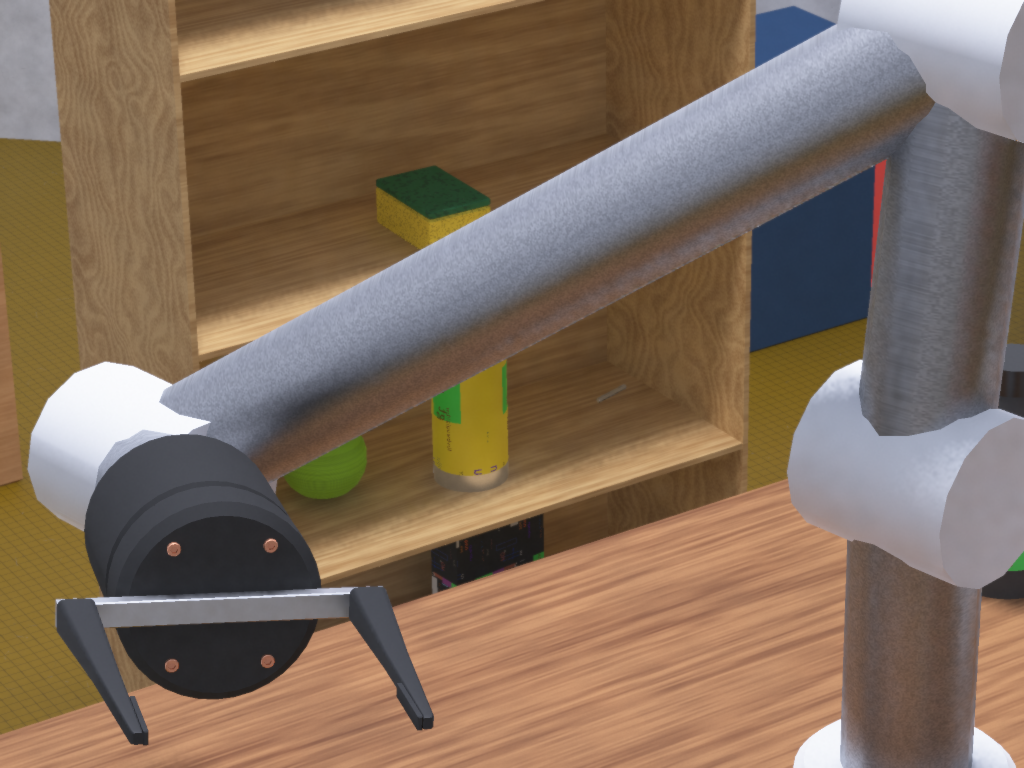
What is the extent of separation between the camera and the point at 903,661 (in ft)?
3.881

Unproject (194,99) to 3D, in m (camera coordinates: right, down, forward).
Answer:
(-0.246, -0.220, 2.379)

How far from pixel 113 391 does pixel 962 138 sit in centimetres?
35.0

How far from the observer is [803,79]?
3.648 ft

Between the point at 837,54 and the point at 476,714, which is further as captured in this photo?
the point at 476,714

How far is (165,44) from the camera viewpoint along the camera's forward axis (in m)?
2.127

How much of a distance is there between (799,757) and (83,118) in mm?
1179

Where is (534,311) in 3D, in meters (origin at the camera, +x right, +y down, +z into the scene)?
(0.008, -0.027, 1.153)

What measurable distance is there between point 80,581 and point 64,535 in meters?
0.108

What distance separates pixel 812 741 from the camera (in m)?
1.248

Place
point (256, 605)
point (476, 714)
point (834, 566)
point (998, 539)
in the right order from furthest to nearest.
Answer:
point (834, 566), point (476, 714), point (998, 539), point (256, 605)

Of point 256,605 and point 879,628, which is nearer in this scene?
point 256,605

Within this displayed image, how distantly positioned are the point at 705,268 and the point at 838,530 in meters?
1.369

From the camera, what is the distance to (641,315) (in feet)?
8.669

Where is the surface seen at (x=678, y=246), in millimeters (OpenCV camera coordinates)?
(62, -51, 1137)

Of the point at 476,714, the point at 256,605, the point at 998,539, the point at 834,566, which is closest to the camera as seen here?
the point at 256,605

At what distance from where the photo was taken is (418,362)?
1.166 meters

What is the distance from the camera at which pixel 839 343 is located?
12.348ft

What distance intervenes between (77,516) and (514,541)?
1420 millimetres

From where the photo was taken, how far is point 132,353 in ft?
7.591

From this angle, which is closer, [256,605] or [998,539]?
[256,605]

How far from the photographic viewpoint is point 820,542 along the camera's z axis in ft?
4.833

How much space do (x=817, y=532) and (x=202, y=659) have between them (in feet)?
1.568
